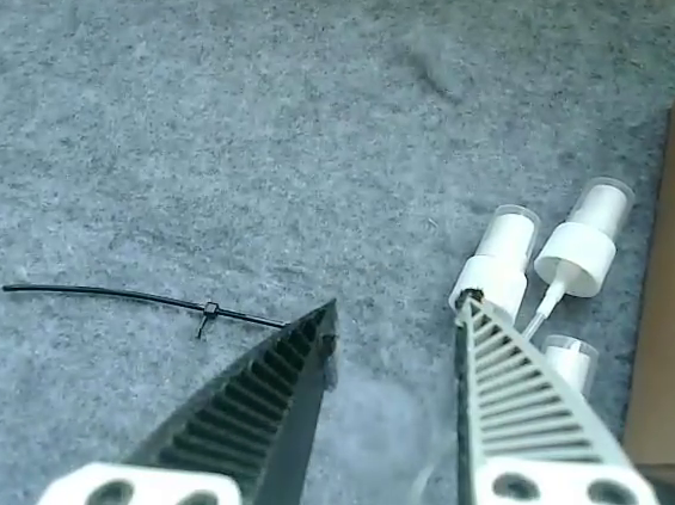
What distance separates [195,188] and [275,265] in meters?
0.046

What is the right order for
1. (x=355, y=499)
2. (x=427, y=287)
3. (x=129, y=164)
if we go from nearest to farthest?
(x=355, y=499) → (x=427, y=287) → (x=129, y=164)

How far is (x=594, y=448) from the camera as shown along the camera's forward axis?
82 mm

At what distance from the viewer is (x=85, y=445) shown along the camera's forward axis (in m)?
0.180

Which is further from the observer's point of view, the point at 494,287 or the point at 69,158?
the point at 69,158

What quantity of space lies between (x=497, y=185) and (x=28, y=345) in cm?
18.1

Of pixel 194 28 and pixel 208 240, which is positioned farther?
pixel 194 28

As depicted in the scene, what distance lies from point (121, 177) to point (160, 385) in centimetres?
8.4

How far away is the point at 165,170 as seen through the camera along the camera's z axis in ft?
0.707

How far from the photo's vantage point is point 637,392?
17.4cm

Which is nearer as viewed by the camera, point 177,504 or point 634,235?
point 177,504

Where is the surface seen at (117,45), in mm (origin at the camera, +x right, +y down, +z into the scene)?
(-96, -90, 237)

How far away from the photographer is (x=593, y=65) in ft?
0.754

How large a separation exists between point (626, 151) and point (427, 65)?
89mm

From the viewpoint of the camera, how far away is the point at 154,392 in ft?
0.609

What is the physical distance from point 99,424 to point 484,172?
166 mm

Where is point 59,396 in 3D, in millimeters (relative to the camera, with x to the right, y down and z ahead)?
(-94, 49, 186)

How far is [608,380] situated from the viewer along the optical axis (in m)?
0.184

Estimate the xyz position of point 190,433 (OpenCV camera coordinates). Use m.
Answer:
(-0.024, 0.029, 0.089)

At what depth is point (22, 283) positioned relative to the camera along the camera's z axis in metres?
0.200

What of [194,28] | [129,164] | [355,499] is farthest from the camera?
[194,28]

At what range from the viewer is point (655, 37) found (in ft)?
0.770

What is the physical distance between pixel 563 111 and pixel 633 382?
0.111m
